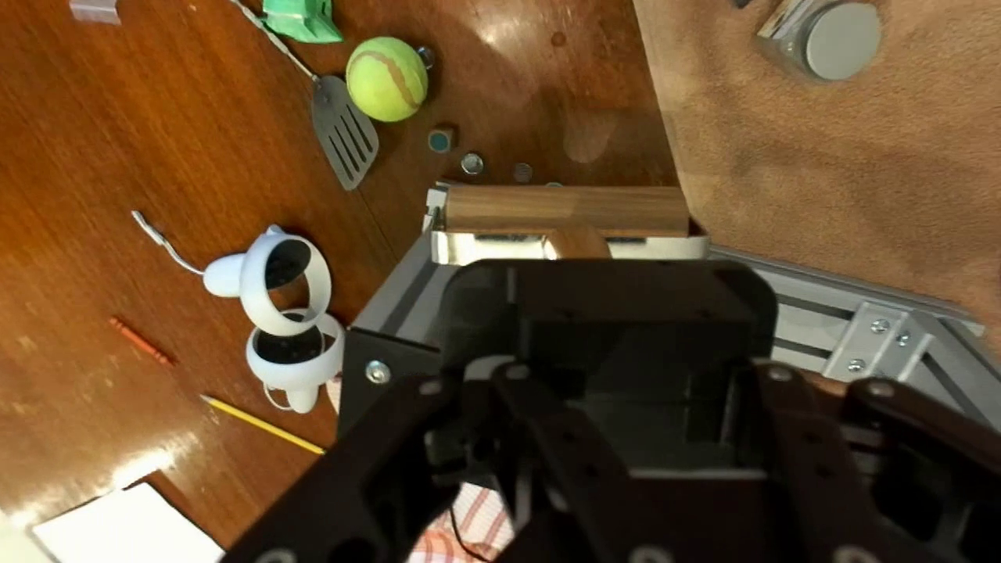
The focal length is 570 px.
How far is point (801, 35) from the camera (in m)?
0.34
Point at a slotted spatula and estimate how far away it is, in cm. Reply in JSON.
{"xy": [344, 133], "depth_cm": 49.6}
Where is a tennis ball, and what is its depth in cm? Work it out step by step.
Position in the image: (386, 79)
Edges: (386, 37), (386, 122)
Size in the image = 122 − 37 = 85 px
Real size ≈ 6.2 cm
Depth = focal length × real size / size in the image = 570 × 6.2 / 85 = 41.6 cm
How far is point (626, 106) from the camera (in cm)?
47.1
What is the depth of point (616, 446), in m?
0.14
